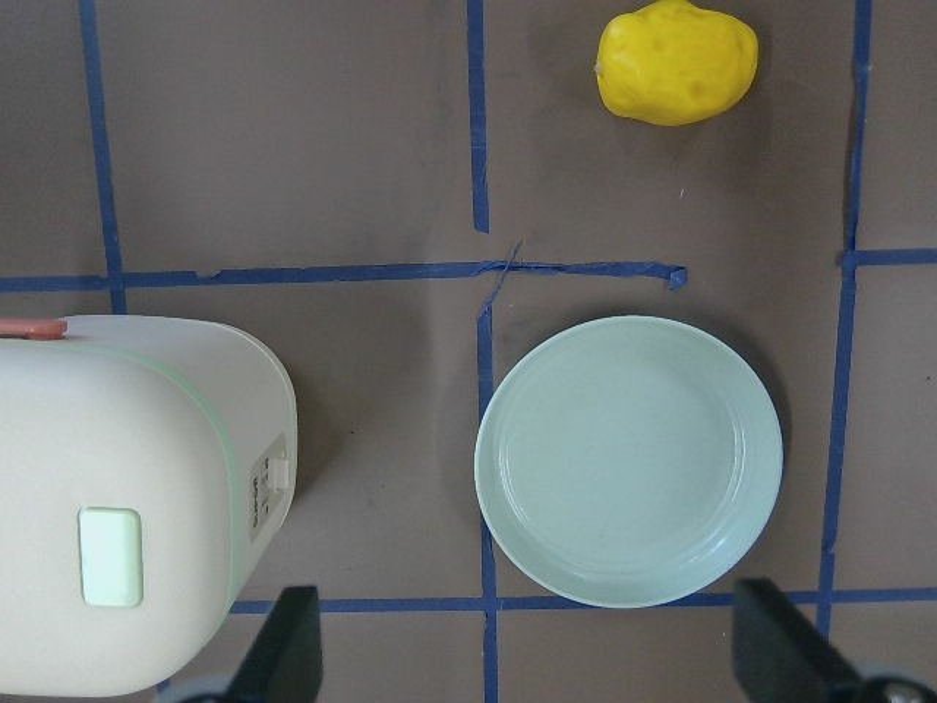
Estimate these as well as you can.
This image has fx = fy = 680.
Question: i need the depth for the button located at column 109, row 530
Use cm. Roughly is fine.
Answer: 28 centimetres

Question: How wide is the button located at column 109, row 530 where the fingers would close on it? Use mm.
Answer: 25 millimetres

